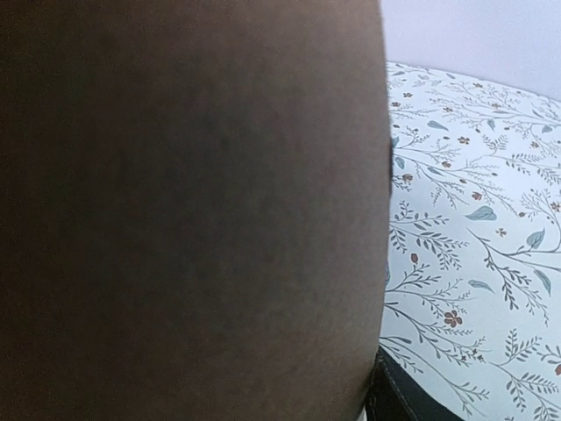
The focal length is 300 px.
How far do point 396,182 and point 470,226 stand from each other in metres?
0.091

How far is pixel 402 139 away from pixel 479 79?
269 mm

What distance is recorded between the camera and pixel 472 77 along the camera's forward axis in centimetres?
43.7

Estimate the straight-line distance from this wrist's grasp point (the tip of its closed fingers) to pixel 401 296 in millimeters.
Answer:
151

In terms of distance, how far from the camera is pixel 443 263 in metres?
0.221

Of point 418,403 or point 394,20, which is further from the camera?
point 394,20

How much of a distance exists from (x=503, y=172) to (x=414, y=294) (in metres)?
0.191

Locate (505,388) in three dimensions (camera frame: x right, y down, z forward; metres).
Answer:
(0.154, 0.123, 0.139)

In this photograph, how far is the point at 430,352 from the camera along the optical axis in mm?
176

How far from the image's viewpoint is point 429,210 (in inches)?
10.34

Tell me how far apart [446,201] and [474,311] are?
0.117m

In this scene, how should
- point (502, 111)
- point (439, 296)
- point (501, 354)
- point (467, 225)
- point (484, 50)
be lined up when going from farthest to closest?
point (484, 50) > point (502, 111) > point (467, 225) > point (439, 296) > point (501, 354)

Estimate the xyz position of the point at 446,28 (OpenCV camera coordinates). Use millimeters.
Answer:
(297, -325, 414)

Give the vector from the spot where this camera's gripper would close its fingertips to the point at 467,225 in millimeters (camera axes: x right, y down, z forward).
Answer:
(170, -37, 146)

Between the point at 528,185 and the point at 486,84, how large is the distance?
268 millimetres

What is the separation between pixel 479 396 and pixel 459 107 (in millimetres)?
386

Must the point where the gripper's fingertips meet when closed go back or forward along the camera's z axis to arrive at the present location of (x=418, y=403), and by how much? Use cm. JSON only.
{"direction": "back", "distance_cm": 3.5}

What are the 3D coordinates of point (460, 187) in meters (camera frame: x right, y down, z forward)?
(0.186, -0.023, 0.272)

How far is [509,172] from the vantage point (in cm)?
26.9

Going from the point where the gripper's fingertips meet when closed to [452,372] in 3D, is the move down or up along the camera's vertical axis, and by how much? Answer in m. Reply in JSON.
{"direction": "down", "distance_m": 0.059}

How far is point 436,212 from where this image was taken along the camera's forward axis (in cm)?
25.8

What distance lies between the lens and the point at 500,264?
0.204 meters

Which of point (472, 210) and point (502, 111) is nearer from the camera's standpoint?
point (472, 210)

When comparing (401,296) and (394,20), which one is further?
(394,20)

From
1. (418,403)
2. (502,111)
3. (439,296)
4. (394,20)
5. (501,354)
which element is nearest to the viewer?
(418,403)

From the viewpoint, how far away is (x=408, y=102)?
40.7 cm

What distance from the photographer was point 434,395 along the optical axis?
0.507 feet
